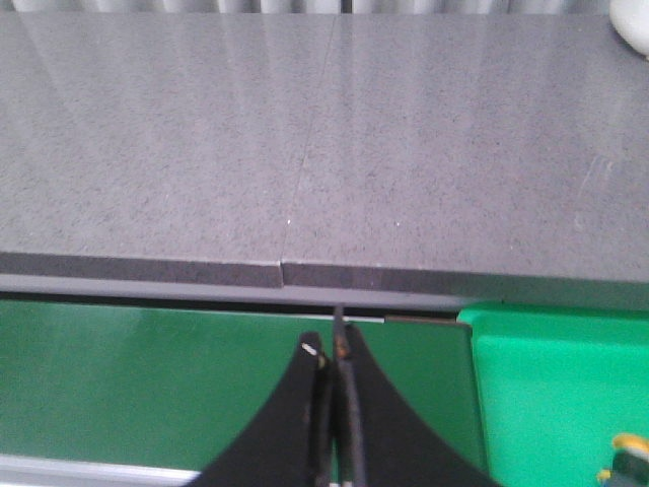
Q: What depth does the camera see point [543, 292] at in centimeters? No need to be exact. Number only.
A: 48
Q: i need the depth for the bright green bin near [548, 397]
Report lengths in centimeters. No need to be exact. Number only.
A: 48
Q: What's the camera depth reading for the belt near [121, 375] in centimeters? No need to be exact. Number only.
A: 43
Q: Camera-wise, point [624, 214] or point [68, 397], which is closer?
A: point [68, 397]
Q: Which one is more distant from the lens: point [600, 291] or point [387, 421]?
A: point [600, 291]
